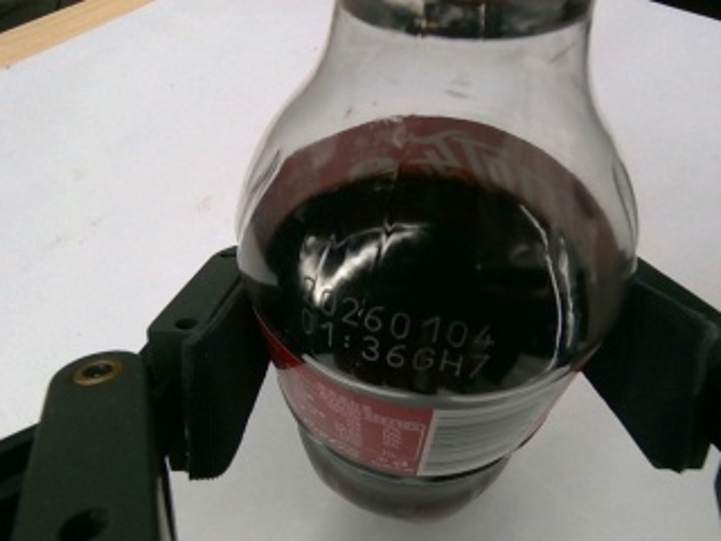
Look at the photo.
[request] What's the camera's distance to the point at column 654, row 447? Reply in plain English.
[reply] The distance from the camera to the point at column 654, row 447 comes out to 8.3 centimetres.
[request] Does the gap between the lens and the point at column 553, row 359 exceed 3.3 centimetres?
[reply] Yes
[request] Am I right that the cola bottle seen at column 435, row 280 is closer to the camera than the point at column 688, row 73, or not?
[reply] Yes
